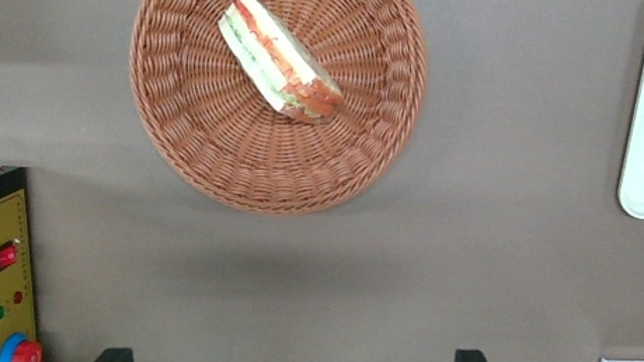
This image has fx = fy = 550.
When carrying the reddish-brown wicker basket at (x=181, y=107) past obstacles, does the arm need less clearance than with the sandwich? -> no
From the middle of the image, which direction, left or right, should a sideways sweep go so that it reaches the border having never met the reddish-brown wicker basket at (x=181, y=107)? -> right
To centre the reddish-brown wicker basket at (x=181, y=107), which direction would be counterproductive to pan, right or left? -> right
